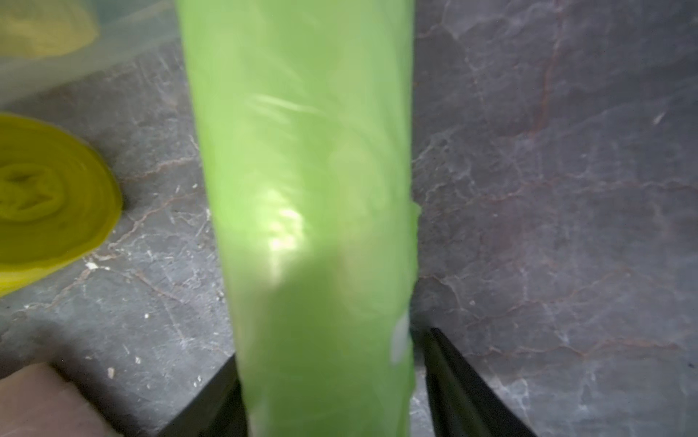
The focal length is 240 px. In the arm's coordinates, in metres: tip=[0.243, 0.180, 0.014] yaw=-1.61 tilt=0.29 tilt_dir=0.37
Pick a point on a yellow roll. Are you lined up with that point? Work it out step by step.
Yellow roll: at (59, 188)
Spot straight below the gripper: (347, 335)
Offset right in the image ≈ -0.095 m
Offset up in the image ≈ 0.058 m
Image right, in the arm's axes = (cos(yaw), sin(yaw)) = (cos(-1.61), sin(-1.61)) = (-0.039, -0.999)
Image up, in the arm's axes = (-sin(yaw), cos(yaw)) = (0.999, -0.039)
Move = offset right × image right + offset up × image up = -0.095 × (-0.039, -0.999) + 0.058 × (0.999, -0.039) = (0.062, 0.093) m
Target = tip + move = (0.243, 0.180) + (0.062, 0.093) = (0.305, 0.273) m
Length of the move = √(0.062² + 0.093²) = 0.112 m
Lined up (within 0.02 m)? 0.112 ≥ 0.02, so no
